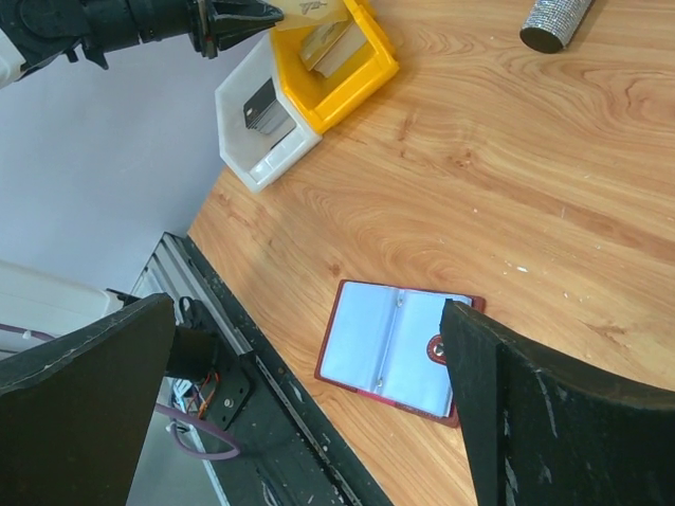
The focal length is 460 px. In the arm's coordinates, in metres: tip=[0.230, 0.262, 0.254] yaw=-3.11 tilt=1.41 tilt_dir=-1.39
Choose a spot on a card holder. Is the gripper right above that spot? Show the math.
Card holder: at (376, 360)
Where the gripper would land: (551, 397)
Error right in the picture ~ -0.139 m
Error up in the picture ~ 0.046 m
Picture right, in the arm's axes = (cos(yaw), sin(yaw)) = (cos(-3.11), sin(-3.11)) = (-1.000, -0.032)
Picture up, in the arm's axes = (-sin(yaw), cos(yaw)) = (0.032, -1.000)
Move = error right * picture right + error up * picture up = -0.139 * (-1.000, -0.032) + 0.046 * (0.032, -1.000) = (0.140, -0.042) m
Goal = tip + move = (0.230, 0.262) + (0.140, -0.042) = (0.370, 0.220) m
Distance to move = sqrt(0.140**2 + (-0.042)**2) = 0.146 m
Lined up (within 0.02 m)? 0.146 >= 0.02, so no
